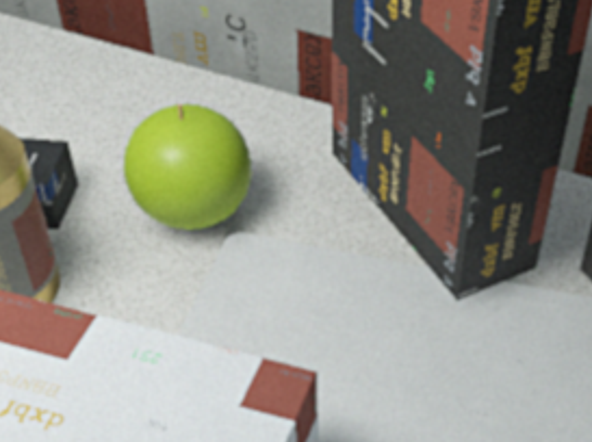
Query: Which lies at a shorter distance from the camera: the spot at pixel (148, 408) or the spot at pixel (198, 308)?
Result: spot at pixel (148, 408)
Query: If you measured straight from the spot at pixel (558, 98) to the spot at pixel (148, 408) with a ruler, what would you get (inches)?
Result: 10
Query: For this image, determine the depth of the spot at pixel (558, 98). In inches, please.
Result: 20
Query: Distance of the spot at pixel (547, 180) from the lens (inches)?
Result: 21
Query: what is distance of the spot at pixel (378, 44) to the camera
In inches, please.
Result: 22
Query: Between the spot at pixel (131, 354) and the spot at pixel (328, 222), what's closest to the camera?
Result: spot at pixel (131, 354)
